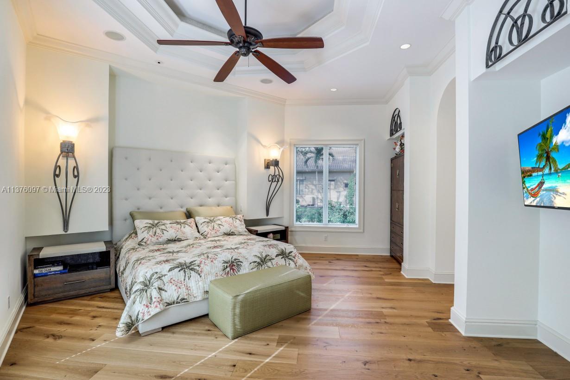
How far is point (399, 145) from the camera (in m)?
4.473
